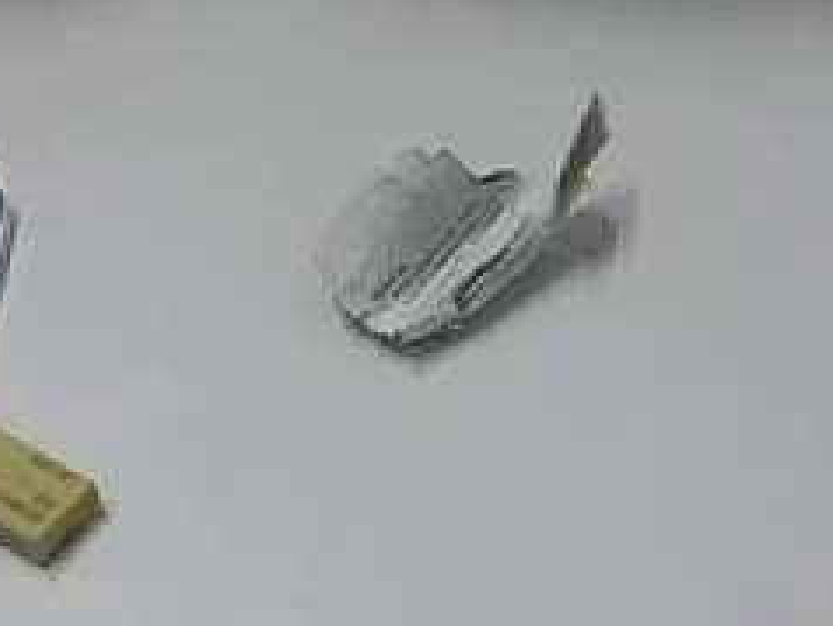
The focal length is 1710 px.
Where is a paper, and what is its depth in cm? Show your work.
Position in the image: (449, 246)
Edges: (411, 150), (530, 269)
Size in the image = sqrt((530 - 411)^2 + (269 - 150)^2) = 168 px
Physical size ≈ 4.6 cm
Distance from the camera = focal length * physical size / size in the image = 1710 * 4.6 / 168 = 46.8 cm
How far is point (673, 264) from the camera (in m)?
0.448
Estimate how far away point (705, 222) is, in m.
0.457
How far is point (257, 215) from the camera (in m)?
0.456
